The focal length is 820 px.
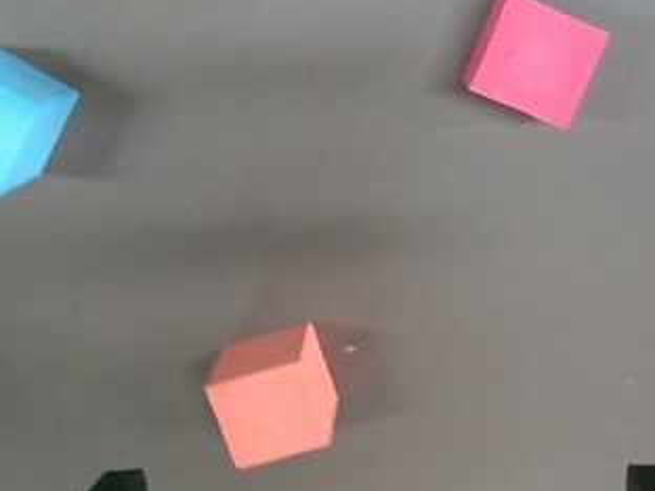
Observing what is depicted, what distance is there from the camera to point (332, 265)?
547 millimetres

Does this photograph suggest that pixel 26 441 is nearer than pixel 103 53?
No

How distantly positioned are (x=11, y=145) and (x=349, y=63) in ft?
0.66

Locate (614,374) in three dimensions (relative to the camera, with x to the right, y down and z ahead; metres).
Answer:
(0.199, 0.090, 0.552)

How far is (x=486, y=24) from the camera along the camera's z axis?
47.3cm

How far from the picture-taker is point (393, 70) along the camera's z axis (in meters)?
0.50

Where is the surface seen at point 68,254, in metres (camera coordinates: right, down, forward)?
(-0.168, 0.005, 0.563)

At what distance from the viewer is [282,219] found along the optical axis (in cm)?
54.0

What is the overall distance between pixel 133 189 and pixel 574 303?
0.984 ft

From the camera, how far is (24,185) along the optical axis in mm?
550

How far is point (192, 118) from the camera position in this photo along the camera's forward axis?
525 millimetres

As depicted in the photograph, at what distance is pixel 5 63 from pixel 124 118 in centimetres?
7.4

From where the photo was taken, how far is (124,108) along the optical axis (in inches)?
20.75

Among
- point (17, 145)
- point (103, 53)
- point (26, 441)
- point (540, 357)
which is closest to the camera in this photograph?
point (17, 145)

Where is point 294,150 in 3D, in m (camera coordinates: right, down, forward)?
(-0.020, -0.061, 0.524)

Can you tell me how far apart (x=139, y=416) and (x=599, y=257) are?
0.34 metres

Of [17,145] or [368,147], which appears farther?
[368,147]

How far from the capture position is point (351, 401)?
578 millimetres

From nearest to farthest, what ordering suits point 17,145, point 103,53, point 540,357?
point 17,145 < point 103,53 < point 540,357

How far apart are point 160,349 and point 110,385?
0.149 ft

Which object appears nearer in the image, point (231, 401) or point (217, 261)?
point (231, 401)

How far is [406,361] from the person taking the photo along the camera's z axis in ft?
1.85

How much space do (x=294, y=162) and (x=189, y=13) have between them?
112mm
